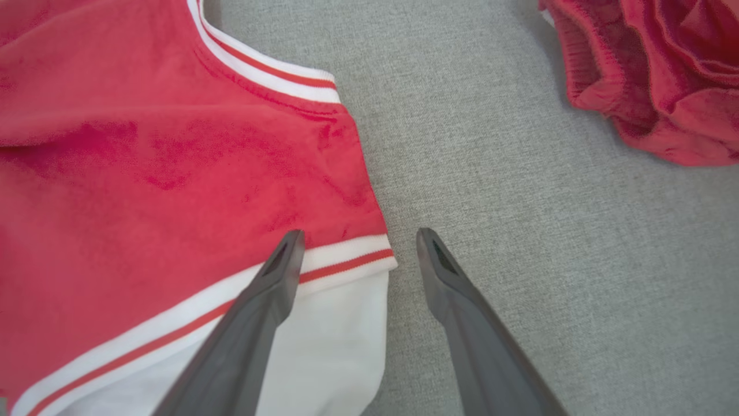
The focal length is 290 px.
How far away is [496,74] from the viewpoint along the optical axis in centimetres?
15.1

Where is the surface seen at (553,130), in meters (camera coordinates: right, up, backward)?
(0.093, 0.051, -0.142)

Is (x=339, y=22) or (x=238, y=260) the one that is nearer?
(x=238, y=260)

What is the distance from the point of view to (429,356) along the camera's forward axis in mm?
122

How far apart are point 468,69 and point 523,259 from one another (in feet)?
0.343

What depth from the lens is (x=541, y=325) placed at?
0.123 meters

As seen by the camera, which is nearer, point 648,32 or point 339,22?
point 648,32

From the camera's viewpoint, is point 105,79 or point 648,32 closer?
point 648,32

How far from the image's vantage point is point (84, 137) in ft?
0.449

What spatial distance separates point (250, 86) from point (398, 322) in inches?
5.49

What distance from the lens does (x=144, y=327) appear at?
0.401 ft

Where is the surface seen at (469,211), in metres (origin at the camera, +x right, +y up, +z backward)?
(0.047, 0.009, -0.134)

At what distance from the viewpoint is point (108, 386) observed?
0.116m

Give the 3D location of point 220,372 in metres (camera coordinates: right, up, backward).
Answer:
(-0.033, -0.031, -0.061)

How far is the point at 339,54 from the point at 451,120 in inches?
2.89

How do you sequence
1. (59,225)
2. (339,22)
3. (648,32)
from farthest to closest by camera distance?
1. (339,22)
2. (59,225)
3. (648,32)

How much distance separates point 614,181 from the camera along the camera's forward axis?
0.443 feet

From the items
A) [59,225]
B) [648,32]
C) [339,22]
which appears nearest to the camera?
[648,32]

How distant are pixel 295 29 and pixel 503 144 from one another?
13.5cm

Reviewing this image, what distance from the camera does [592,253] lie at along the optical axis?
0.129 metres

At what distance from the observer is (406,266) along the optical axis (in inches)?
5.09

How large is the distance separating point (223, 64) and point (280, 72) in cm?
3.3

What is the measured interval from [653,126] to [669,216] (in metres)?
0.045
